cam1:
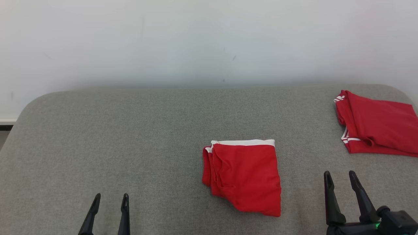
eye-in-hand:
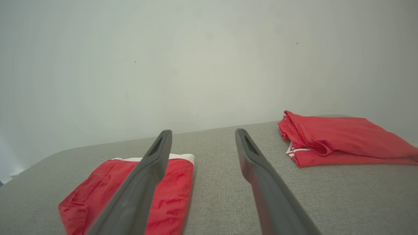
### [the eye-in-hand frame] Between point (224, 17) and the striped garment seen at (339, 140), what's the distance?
~491 mm.

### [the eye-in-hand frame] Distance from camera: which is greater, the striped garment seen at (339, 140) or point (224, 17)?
Point (224, 17).

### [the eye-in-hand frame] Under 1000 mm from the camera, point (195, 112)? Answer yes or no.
Yes.

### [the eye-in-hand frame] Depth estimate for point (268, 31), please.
~519 mm.

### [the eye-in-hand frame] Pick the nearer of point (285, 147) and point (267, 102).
Point (285, 147).

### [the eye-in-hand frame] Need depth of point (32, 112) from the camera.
~736 mm.

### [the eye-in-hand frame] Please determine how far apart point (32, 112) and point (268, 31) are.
~1109 mm.

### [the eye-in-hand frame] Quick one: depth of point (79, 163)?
~443 mm.

